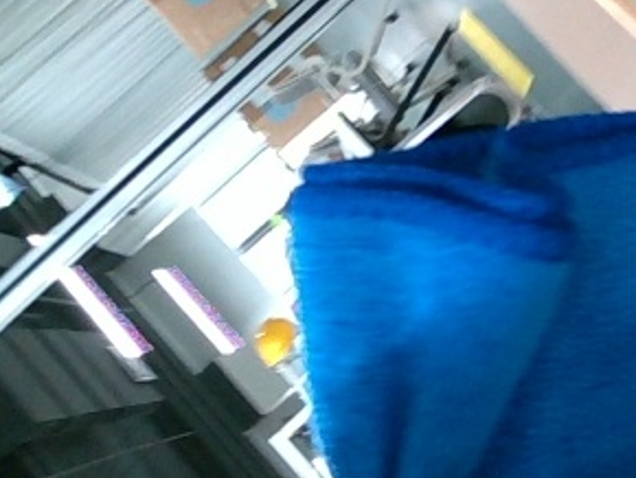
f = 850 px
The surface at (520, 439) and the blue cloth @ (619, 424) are 0.8 inches apart.
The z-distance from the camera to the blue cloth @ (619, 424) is 6.3 inches.
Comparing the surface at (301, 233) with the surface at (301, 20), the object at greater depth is the surface at (301, 20).
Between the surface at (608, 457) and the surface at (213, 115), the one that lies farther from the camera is the surface at (213, 115).
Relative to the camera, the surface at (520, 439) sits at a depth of 6.2 inches.
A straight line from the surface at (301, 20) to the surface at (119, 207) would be 13.2 inches long.
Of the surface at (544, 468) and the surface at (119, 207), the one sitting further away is the surface at (119, 207).
